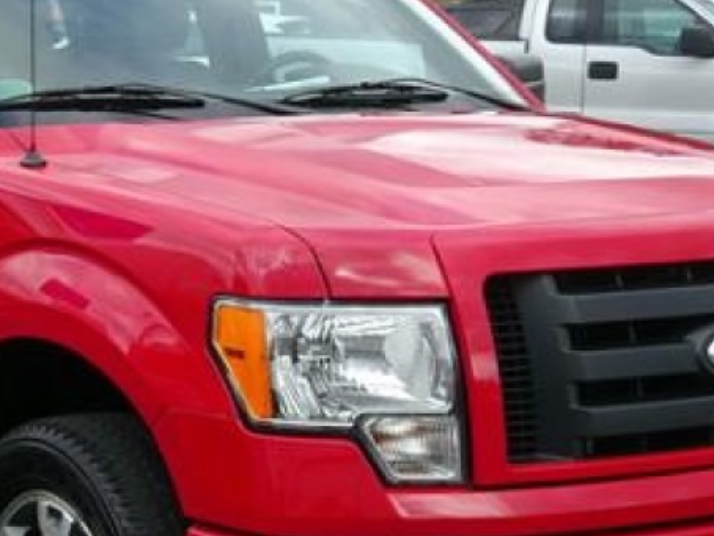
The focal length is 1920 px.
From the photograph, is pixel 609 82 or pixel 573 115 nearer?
pixel 573 115

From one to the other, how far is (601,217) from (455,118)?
1.09 m

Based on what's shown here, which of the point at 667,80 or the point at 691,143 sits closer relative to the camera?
the point at 691,143

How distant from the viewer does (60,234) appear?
3.78 m

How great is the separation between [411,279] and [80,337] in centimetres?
69

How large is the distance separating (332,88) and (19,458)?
53.8 inches

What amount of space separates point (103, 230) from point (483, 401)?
828 millimetres

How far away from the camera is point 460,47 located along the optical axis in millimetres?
5322

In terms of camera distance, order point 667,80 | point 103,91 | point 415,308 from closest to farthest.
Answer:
1. point 415,308
2. point 103,91
3. point 667,80

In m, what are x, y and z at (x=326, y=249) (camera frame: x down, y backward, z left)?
(-0.03, -3.43, 0.05)

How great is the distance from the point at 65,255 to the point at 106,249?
14 cm

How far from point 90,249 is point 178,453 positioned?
1.55 feet

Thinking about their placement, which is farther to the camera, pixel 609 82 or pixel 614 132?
pixel 609 82

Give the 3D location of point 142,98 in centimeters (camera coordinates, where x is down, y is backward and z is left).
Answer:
(-40, -446, 50)

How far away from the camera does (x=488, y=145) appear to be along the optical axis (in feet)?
14.0

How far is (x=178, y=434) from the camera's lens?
3.48m

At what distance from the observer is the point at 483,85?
203 inches

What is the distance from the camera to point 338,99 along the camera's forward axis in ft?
15.3

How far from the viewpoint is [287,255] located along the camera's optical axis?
342cm

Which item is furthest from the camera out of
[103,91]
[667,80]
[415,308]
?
[667,80]

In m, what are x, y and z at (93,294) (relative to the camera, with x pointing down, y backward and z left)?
(0.05, -3.66, 0.50)

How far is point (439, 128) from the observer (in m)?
4.47

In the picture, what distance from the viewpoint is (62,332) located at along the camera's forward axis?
3.72 meters
